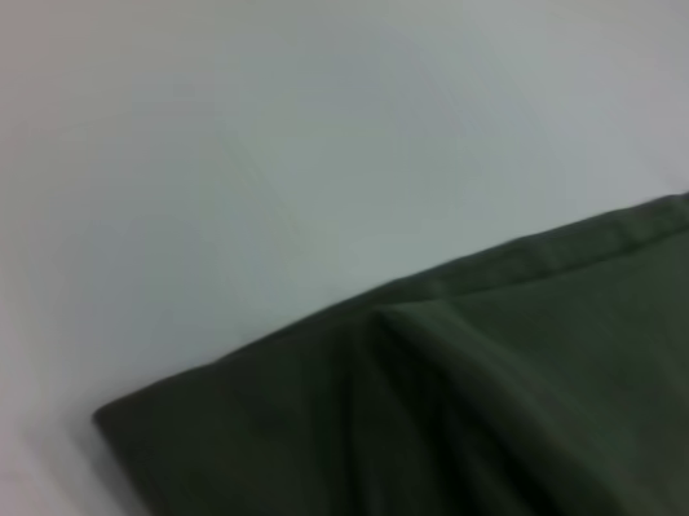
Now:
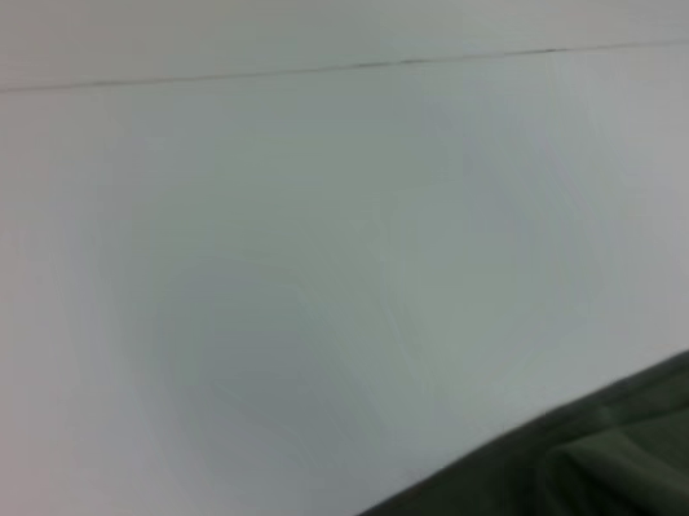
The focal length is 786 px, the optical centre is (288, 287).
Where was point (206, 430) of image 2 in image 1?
[27, 288]
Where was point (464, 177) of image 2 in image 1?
[326, 54]
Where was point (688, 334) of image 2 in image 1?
[526, 219]
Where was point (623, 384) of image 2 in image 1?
[460, 262]
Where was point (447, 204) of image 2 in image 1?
[306, 80]
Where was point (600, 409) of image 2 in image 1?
[434, 283]
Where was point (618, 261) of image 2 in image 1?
[469, 148]
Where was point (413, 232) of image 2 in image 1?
[268, 104]
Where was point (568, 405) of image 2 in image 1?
[405, 279]
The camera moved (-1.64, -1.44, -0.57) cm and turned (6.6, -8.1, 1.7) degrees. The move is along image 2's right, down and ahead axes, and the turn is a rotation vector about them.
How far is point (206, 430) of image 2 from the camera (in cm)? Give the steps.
In image 1: (27, 288)
Lens distortion: small
Without the rotation = (27, 288) rotated by (-6.6, 8.1, -1.7) degrees = (146, 383)
Parallax in x = 146 - 206 = -60 px
Pixels from centre = 146 - 288 = -142 px
Depth = (focal length × move right - pixels from centre × move ahead) / parallax = (786 × (-1.64) - (-142) × (-0.57)) / (-60) = (-1289.04 - 80.94) / (-60) = -1369.98 / (-60) = 22.8 cm
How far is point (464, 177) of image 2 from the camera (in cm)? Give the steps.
In image 1: (326, 54)
Lens distortion: small
Without the rotation = (326, 54) rotated by (-6.6, 8.1, -1.7) degrees = (431, 144)
Parallax in x = 431 - 464 = -33 px
Pixels from centre = 431 - 288 = 143 px
Depth = (focal length × move right - pixels from centre × move ahead) / parallax = (786 × (-1.64) - 143 × (-0.57)) / (-33) = (-1289.04 - (-81.51)) / (-33) = -1207.53 / (-33) = 36.6 cm
